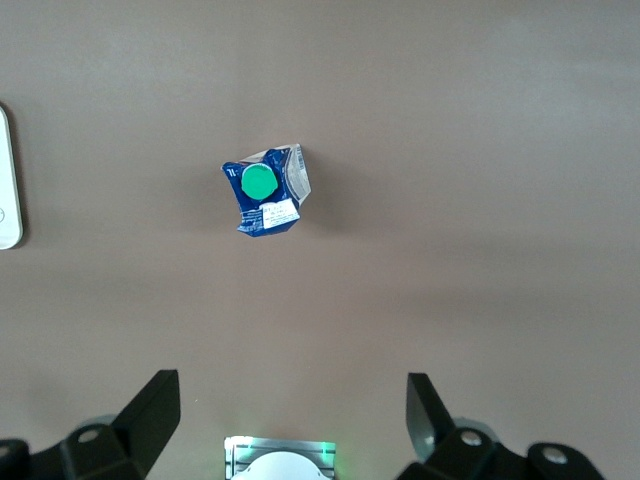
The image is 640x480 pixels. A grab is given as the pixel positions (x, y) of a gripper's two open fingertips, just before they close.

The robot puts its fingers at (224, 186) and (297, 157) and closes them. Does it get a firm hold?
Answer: Yes

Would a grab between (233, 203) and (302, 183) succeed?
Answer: Yes

